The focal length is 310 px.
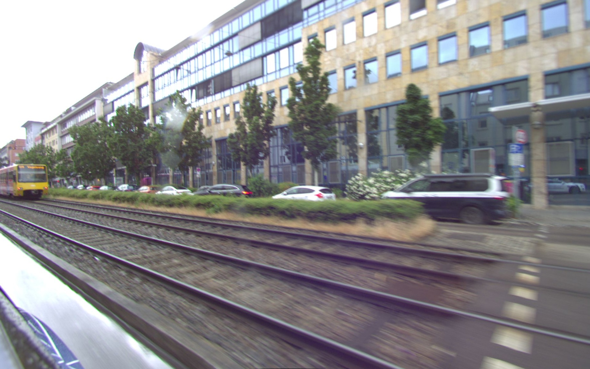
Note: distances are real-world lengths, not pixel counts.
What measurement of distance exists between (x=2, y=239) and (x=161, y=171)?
3397 cm

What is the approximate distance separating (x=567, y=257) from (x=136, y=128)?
41.1 metres

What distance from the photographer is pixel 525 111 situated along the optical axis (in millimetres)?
14823

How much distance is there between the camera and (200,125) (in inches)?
1294

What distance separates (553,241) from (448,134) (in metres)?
11.3

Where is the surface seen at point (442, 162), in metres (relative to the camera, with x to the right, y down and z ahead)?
(9.17, -1.22, 18.56)

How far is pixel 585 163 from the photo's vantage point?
14406mm

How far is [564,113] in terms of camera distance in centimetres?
1499

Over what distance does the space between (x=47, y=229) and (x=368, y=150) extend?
60.2 ft

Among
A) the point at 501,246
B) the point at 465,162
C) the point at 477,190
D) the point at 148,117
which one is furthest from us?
the point at 148,117

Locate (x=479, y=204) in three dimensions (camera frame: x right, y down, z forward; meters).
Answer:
(7.14, 0.76, 11.57)

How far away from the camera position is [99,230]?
445 inches

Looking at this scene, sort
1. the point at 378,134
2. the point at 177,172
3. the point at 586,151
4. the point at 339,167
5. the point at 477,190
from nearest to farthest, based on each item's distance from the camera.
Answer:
the point at 477,190, the point at 586,151, the point at 378,134, the point at 339,167, the point at 177,172

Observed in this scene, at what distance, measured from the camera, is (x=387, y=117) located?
20831mm

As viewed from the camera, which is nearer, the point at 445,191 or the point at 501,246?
the point at 501,246

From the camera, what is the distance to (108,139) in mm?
38899

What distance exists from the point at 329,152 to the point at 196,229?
10.4 meters

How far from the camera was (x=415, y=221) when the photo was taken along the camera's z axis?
852 cm

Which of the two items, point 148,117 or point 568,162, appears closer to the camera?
point 568,162

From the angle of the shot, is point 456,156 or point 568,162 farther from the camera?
point 456,156

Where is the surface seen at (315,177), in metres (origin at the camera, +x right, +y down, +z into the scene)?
(1.69, -0.38, 20.62)

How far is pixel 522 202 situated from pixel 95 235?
17086mm

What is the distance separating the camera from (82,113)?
63816mm
